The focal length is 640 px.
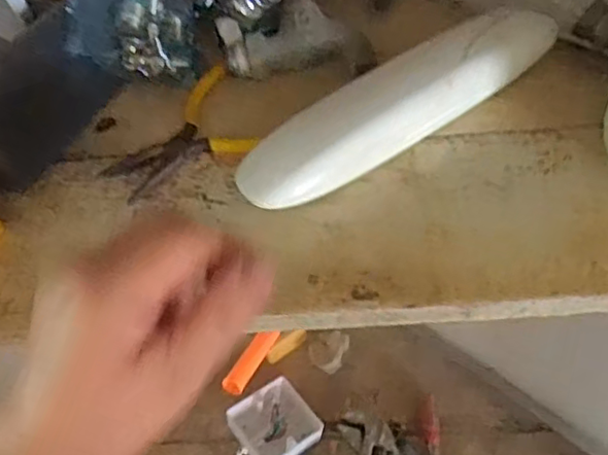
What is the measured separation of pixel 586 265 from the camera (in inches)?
11.81

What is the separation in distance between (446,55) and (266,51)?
113 mm

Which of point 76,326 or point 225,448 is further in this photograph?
point 225,448

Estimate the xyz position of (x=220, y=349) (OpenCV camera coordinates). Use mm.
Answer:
(-29, 43, 225)

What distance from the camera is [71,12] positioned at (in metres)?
0.37

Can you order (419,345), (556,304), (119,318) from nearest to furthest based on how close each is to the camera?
(119,318) < (556,304) < (419,345)

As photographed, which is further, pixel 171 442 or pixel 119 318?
pixel 171 442

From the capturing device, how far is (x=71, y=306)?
21.5 centimetres

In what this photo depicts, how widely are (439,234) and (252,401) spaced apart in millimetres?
474

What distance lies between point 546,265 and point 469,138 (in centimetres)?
9.2

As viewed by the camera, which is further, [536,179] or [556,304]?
[536,179]

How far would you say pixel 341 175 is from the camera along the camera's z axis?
0.34 meters

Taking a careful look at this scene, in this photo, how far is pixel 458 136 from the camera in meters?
0.36

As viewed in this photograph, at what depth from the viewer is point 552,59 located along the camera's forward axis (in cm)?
39.9

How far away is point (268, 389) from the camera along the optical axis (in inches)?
29.41

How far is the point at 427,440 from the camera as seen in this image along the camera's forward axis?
2.380 feet

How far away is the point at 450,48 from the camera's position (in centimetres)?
36.1

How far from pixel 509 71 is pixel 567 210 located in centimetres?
9.3

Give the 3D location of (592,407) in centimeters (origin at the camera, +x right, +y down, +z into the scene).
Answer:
(35.1, 21.9, 76.4)

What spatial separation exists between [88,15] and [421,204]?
221 mm

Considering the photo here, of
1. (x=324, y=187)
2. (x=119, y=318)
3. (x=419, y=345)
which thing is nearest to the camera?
(x=119, y=318)

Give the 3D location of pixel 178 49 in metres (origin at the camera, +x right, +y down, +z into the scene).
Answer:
(-0.082, -0.116, 0.421)

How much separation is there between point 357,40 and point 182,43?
11.6cm
